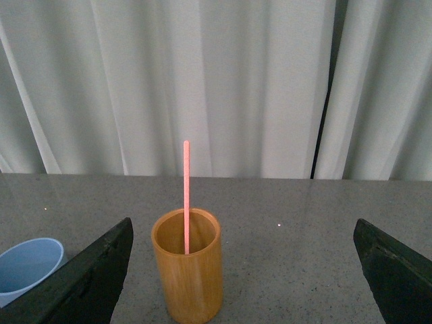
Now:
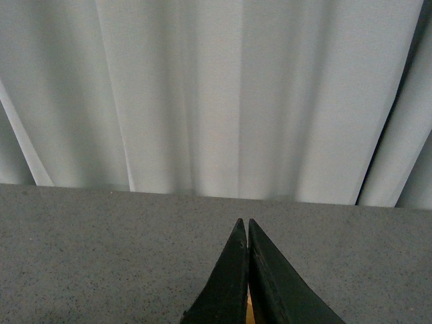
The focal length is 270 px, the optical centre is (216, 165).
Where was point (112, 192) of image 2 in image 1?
[109, 175]
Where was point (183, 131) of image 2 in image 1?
[165, 122]
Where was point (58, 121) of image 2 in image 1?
[66, 117]
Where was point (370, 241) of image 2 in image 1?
[314, 202]
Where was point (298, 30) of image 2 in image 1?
[245, 40]
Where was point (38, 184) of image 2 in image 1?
[48, 172]
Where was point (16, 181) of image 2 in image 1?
[30, 171]
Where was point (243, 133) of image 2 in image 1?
[211, 120]
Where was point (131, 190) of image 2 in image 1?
[125, 173]
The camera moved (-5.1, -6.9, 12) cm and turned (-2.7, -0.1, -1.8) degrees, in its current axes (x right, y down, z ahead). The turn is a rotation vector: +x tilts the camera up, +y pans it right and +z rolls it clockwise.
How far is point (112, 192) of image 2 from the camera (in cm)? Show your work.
Same point in image 1: (109, 175)
Lens distortion: small
With the camera's turn undone = (109, 175) rotated by (2.7, 0.1, 1.8) degrees = (110, 159)
Disparity in y = 159 − 192 = -33 px
Pixels from centre = 159 − 165 = -6 px
Depth = (focal length × move down − pixels from centre × move ahead) / disparity = (270 × (-6.9) − (-6) × 12) / (-33) = (-1863 − (-72)) / (-33) = -1791 / (-33) = 54.3 cm
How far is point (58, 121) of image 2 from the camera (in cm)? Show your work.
Same point in image 1: (66, 117)
Lens distortion: small
With the camera's turn undone = (66, 117) rotated by (2.7, 0.1, 1.8) degrees = (67, 99)
Disparity in y = 99 − 121 = -22 px
Pixels from centre = 99 − 165 = -66 px
Depth = (focal length × move down − pixels from centre × move ahead) / disparity = (270 × (-6.9) − (-66) × 12) / (-22) = (-1863 − (-792)) / (-22) = -1071 / (-22) = 48.7 cm
